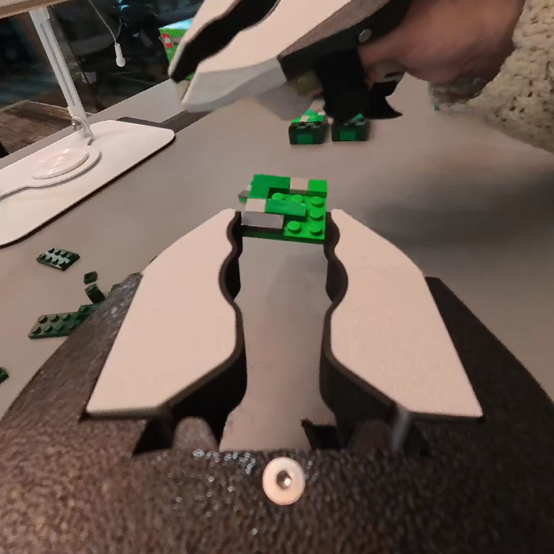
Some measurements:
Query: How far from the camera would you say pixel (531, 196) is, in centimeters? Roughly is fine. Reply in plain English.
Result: Measured from the camera, pixel (531, 196) is 24 cm away.
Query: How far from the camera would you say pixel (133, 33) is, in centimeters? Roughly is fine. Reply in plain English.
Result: Measured from the camera, pixel (133, 33) is 285 cm away.
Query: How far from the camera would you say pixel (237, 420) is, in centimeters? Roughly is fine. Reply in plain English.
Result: Measured from the camera, pixel (237, 420) is 17 cm away.
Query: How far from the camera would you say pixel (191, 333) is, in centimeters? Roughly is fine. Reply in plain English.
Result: Measured from the camera, pixel (191, 333) is 8 cm away.
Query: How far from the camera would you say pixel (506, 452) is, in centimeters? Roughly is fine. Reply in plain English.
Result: Measured from the camera, pixel (506, 452) is 6 cm away.
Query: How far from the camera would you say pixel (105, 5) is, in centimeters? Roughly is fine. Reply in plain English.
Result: Measured from the camera, pixel (105, 5) is 251 cm away.
